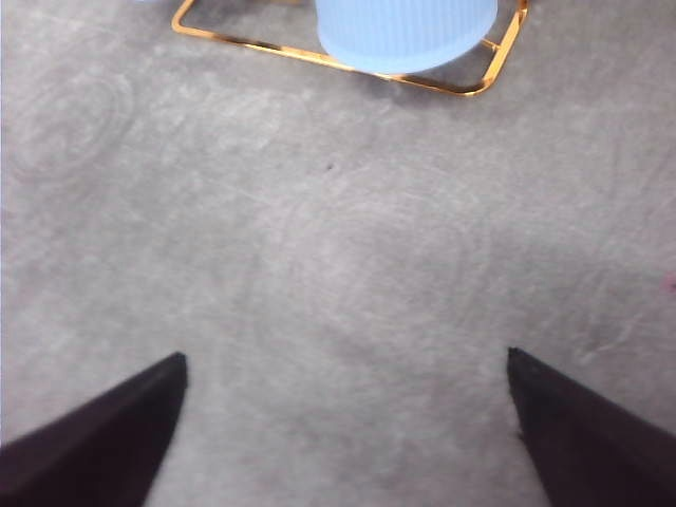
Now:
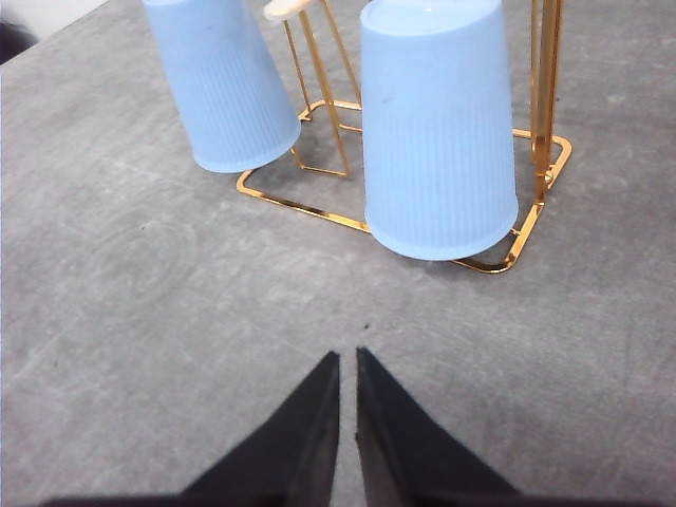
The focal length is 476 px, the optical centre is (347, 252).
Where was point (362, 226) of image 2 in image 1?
[320, 57]
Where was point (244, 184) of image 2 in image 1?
[180, 23]
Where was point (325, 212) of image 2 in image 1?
[277, 46]
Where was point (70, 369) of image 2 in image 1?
[10, 239]
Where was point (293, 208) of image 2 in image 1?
[238, 45]
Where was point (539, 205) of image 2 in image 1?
[521, 12]
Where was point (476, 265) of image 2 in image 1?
[451, 88]
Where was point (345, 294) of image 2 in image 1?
[305, 134]
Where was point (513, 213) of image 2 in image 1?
[492, 10]
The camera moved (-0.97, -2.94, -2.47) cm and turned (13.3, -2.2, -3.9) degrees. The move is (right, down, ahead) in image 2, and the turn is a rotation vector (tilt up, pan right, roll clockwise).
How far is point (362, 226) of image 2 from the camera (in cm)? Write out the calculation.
Match in image 1: (320, 57)
Lens distortion: small
With the camera's turn undone = (320, 57) rotated by (-13.3, 2.2, 3.9) degrees = (348, 176)
Parallax in y = 176 - 226 = -50 px
Pixels from centre = 176 - 252 = -76 px
Depth = (focal length · move down - pixels from centre · move ahead) / parallax = (476 · (-2.94) - (-76) · (-2.47)) / (-50) = (-1399.44 - 187.72) / (-50) = -1587.16 / (-50) = 31.7 cm
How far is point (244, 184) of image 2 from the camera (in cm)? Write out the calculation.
Match in image 1: (180, 23)
Lens distortion: small
With the camera's turn undone = (180, 23) rotated by (-13.3, 2.2, 3.9) degrees = (223, 140)
Parallax in y = 140 - 184 = -44 px
Pixels from centre = 140 - 252 = -112 px
Depth = (focal length · move down - pixels from centre · move ahead) / parallax = (476 · (-2.94) - (-112) · (-2.47)) / (-44) = (-1399.44 - 276.64) / (-44) = -1676.08 / (-44) = 38.1 cm
